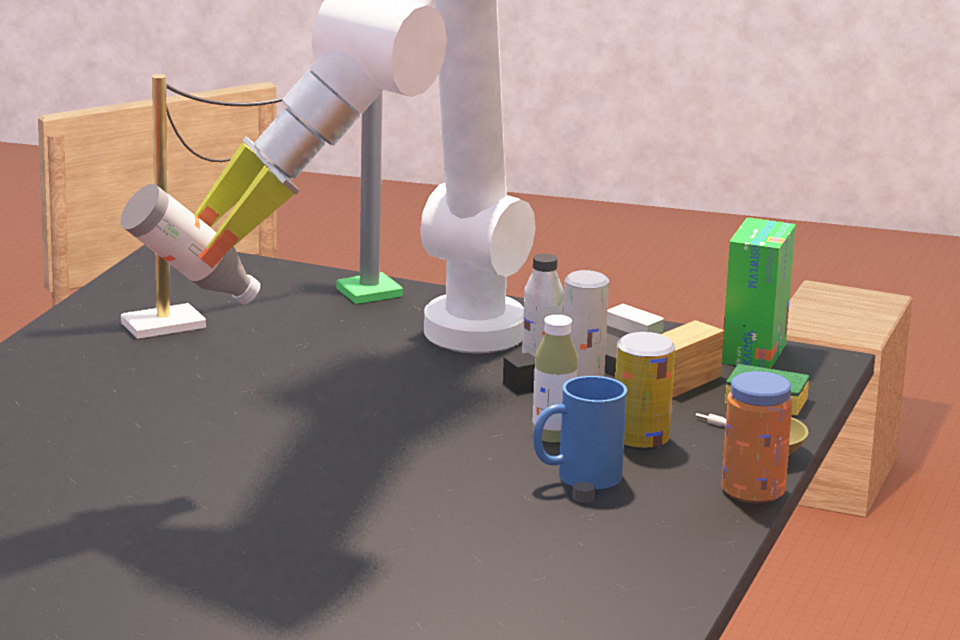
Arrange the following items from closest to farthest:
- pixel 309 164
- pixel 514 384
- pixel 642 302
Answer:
1. pixel 514 384
2. pixel 642 302
3. pixel 309 164

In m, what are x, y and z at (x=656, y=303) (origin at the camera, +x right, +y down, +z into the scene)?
(0.396, -0.037, 5.693)

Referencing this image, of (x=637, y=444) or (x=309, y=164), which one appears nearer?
(x=637, y=444)

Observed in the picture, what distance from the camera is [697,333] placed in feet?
10.102

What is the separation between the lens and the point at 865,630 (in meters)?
4.309

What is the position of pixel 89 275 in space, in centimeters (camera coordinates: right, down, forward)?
(-64.2, -7.3, 417.1)

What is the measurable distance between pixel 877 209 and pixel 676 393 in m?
3.238

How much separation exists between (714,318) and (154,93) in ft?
8.868

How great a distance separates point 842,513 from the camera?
472.6 centimetres

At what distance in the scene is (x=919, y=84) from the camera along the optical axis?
6053 millimetres

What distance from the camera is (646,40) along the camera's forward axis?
6.158m

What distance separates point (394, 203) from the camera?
626.8cm

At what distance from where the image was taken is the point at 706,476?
284.8cm

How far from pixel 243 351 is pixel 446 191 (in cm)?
32.0

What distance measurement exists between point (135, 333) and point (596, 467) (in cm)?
68.7

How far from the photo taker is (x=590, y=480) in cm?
280.4

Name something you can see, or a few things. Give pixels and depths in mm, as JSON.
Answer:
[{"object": "mug", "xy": [588, 431], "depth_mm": 2783}, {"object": "bottle", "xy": [553, 372], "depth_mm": 2889}]

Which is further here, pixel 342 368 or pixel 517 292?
pixel 517 292
